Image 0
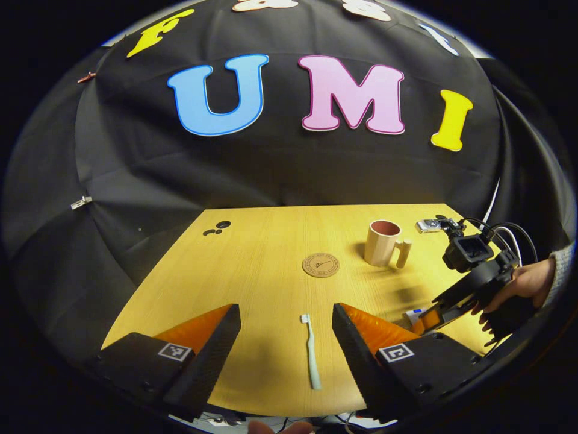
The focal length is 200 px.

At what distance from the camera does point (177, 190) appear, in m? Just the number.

0.631

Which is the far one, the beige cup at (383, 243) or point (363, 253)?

point (363, 253)

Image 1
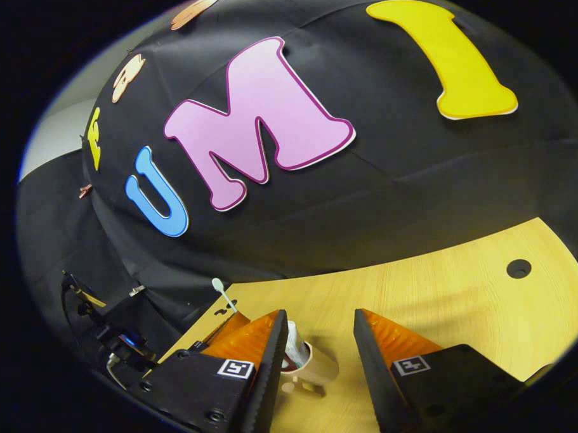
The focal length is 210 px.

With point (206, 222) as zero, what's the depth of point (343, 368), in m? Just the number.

-0.291

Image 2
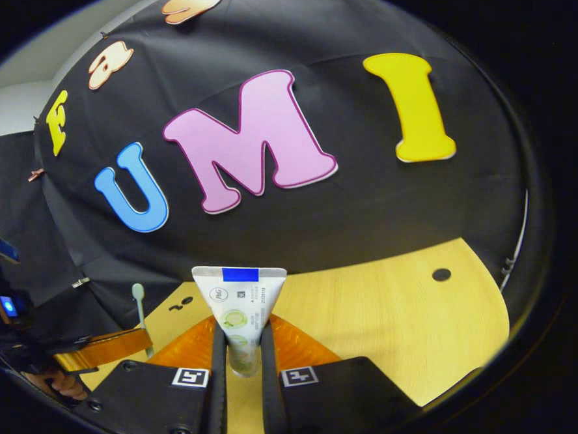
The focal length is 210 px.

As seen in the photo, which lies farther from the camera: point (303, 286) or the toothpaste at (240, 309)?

point (303, 286)

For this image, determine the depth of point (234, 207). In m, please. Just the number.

0.504

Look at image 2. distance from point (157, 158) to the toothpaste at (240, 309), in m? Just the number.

0.516

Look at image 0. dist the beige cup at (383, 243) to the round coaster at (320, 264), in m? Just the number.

0.157

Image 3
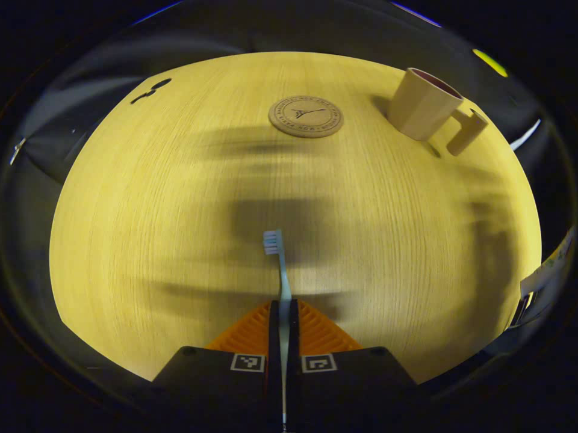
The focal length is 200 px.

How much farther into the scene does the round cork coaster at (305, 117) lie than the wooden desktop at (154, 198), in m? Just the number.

0.034

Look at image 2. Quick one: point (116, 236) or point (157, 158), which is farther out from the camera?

point (116, 236)

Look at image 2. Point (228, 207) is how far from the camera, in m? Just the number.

0.503

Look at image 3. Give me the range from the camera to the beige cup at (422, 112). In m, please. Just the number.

0.145

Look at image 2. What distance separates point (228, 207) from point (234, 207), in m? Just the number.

0.015

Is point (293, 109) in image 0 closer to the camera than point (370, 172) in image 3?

No

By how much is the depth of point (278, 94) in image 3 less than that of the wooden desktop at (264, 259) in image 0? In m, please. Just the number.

0.253

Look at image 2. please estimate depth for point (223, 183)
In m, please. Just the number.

0.469

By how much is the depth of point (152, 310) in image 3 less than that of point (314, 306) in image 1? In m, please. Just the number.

0.314

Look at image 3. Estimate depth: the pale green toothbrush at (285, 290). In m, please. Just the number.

0.136

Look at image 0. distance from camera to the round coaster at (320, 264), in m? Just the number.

0.440

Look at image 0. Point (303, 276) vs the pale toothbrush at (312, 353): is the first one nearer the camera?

No

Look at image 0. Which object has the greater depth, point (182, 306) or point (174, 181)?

point (174, 181)

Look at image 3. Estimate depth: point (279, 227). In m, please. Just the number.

0.155

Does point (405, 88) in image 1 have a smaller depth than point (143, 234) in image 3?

No

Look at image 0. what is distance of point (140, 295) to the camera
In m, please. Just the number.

0.325

